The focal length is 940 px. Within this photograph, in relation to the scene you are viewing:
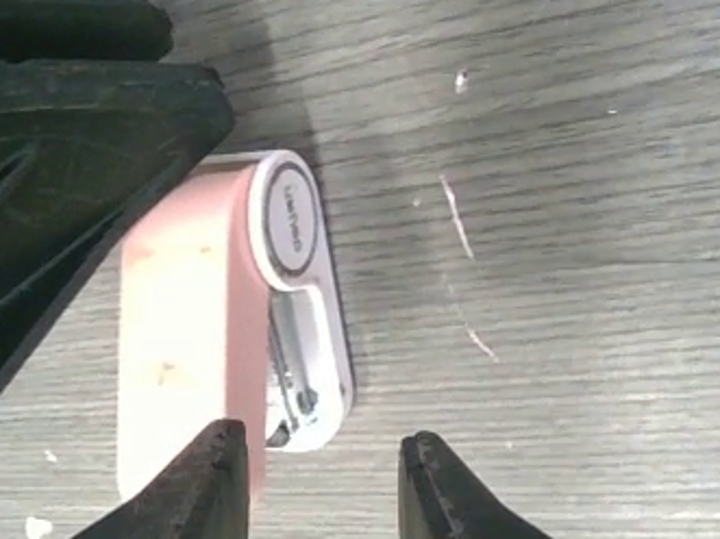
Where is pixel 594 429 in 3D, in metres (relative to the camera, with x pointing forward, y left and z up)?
(0.182, -0.046, -0.031)

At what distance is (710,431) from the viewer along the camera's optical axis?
17.4 cm

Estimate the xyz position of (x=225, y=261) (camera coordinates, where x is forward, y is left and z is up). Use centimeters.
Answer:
(15.6, 2.2, 0.1)

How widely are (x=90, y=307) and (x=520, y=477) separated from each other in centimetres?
10.5

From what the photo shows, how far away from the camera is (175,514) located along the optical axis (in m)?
0.100

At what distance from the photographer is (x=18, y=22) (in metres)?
0.160

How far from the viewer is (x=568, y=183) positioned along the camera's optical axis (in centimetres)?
16.8

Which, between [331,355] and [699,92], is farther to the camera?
[331,355]

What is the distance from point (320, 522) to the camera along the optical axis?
215mm

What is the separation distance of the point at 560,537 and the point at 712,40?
0.335 feet

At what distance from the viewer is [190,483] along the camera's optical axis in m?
0.111

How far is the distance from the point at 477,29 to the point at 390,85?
0.019 m

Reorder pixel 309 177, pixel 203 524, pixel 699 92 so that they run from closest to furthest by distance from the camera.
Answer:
pixel 203 524, pixel 699 92, pixel 309 177

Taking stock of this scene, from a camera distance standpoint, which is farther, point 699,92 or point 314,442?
point 314,442

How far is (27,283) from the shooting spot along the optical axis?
15.7 centimetres

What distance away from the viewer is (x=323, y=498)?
0.697ft

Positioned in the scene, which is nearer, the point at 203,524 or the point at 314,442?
the point at 203,524

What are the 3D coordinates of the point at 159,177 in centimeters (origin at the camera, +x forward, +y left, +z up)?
(16.4, 3.5, 1.6)

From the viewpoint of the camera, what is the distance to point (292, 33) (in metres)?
0.176

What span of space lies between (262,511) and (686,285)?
4.37 inches

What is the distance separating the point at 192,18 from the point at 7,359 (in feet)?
0.242

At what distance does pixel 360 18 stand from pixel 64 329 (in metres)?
0.105

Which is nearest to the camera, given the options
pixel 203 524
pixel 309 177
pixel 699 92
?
pixel 203 524
